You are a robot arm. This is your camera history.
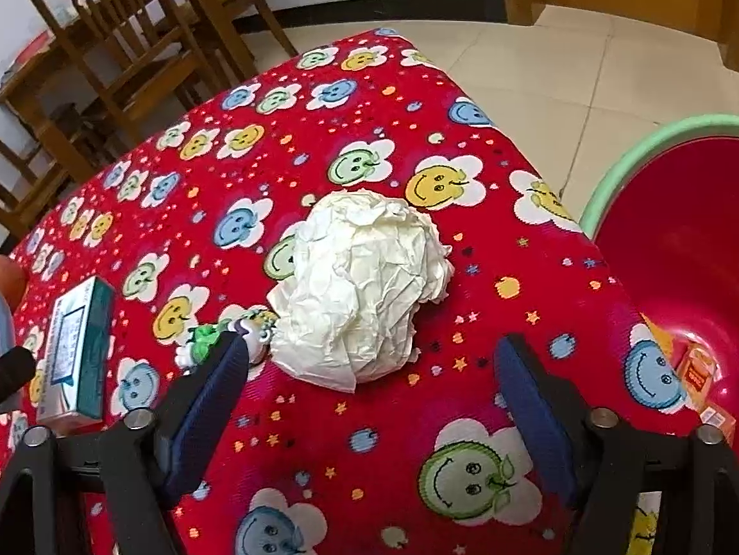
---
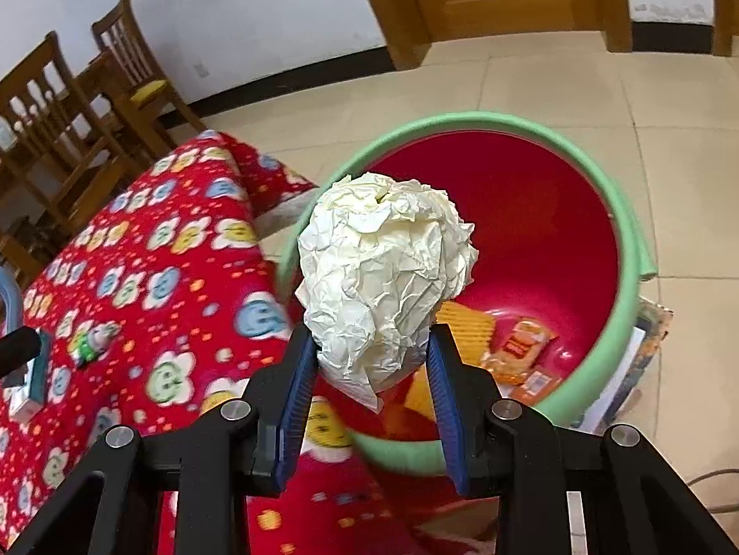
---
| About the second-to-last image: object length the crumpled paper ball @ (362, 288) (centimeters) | 6.3 |
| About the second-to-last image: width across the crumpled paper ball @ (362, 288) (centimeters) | 4.3 |
